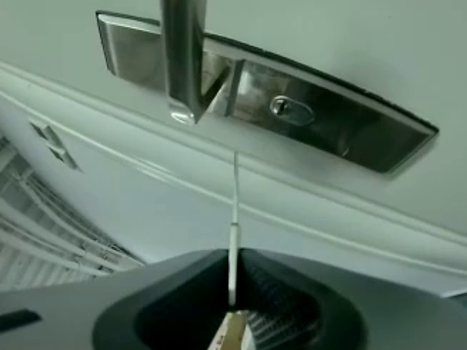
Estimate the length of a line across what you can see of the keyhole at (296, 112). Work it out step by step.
Actual span ≈ 3.9 cm
Endpoints: (271, 100), (312, 121)
Span in pixels = √((312 - 271)² + (121 - 100)²) = 46 px
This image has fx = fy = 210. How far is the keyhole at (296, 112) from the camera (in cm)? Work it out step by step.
Depth = focal length · actual span / span in pixels = 210 · 3.9 / 46 = 17.8 cm
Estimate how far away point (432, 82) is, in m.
0.127
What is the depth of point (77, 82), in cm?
26.3
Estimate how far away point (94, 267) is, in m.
2.283
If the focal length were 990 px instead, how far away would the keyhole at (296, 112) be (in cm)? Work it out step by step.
Depth = focal length · actual span / span in pixels = 990 · 3.9 / 46 = 83.9 cm
